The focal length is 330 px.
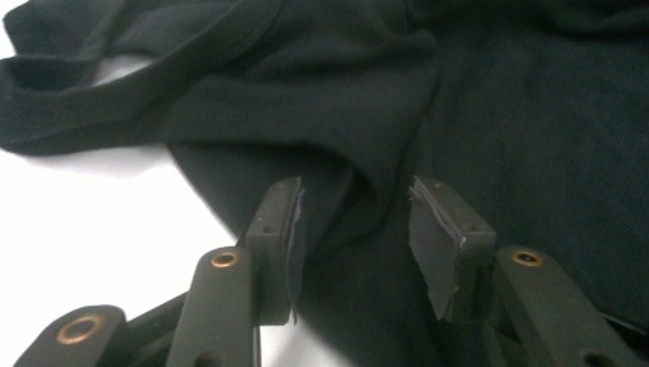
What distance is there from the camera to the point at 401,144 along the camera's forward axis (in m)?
0.14

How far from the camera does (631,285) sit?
0.375 ft

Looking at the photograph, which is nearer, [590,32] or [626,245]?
[626,245]

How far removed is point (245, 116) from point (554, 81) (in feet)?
0.51

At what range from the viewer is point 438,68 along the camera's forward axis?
0.17m

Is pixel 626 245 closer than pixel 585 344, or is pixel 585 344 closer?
pixel 585 344

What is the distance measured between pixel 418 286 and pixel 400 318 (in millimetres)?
13

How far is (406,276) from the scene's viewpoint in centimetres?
11.0

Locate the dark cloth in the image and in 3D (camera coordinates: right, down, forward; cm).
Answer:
(345, 115), at (0.9, -2.8, 13.7)

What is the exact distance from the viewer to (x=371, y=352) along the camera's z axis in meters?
0.10

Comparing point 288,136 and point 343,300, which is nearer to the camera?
point 343,300

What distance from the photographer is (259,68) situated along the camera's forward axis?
0.16m

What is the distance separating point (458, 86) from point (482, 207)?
67 millimetres

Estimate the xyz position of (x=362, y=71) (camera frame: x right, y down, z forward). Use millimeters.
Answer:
(18, -54, 160)

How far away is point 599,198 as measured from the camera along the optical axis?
0.424 feet

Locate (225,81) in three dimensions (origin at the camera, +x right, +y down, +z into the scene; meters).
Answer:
(-0.044, -0.046, 0.149)

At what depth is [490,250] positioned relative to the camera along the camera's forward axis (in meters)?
0.07

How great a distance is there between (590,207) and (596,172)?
18mm
